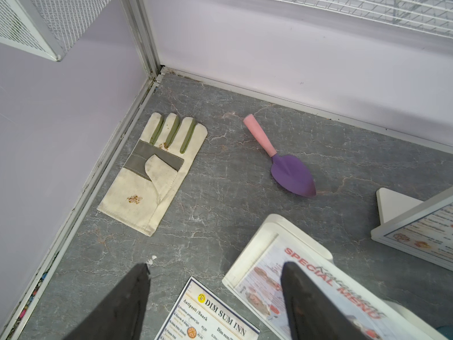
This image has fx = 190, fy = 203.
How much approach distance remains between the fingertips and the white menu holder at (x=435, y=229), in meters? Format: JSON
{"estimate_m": 0.169}
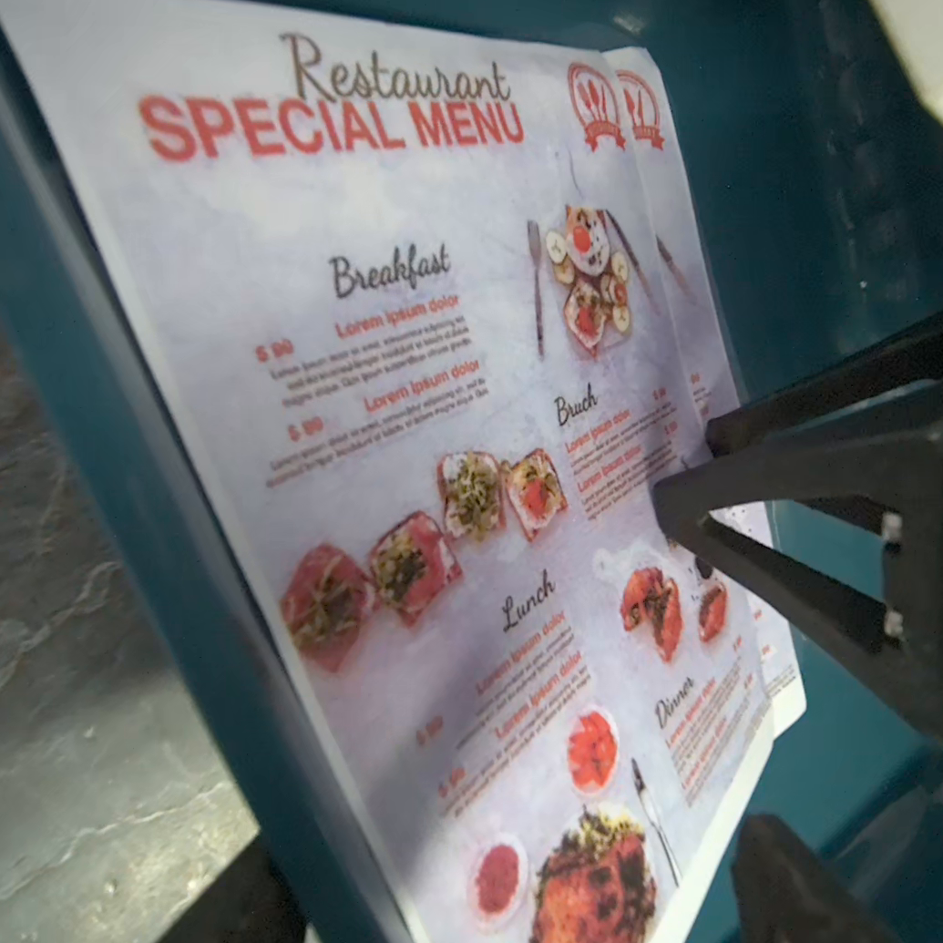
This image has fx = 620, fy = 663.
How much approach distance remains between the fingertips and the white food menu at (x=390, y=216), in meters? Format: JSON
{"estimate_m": 0.058}
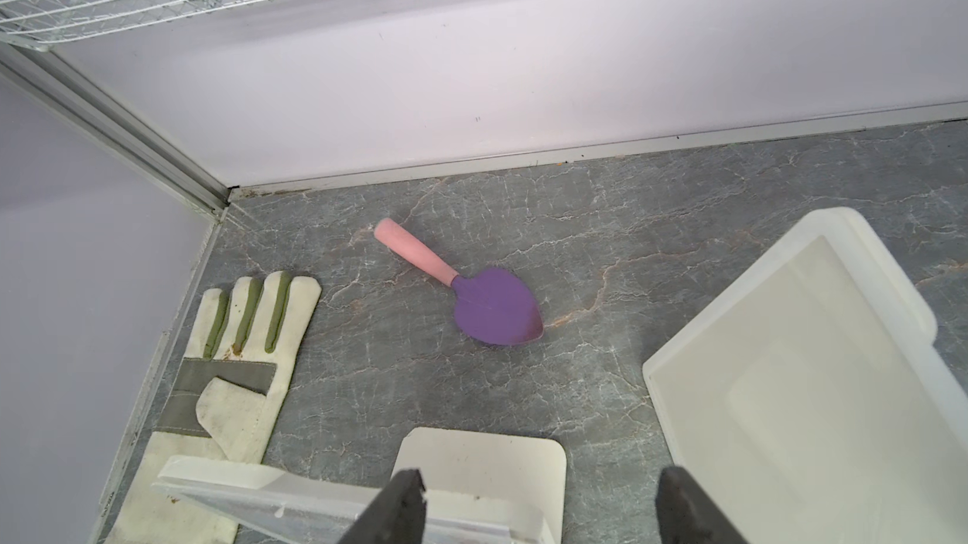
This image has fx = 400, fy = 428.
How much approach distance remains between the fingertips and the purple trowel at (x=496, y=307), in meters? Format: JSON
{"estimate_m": 0.274}
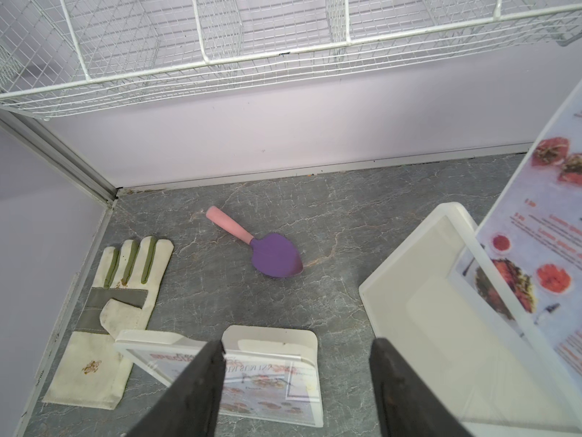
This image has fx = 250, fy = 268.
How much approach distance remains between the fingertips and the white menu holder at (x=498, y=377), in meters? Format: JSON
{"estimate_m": 0.047}
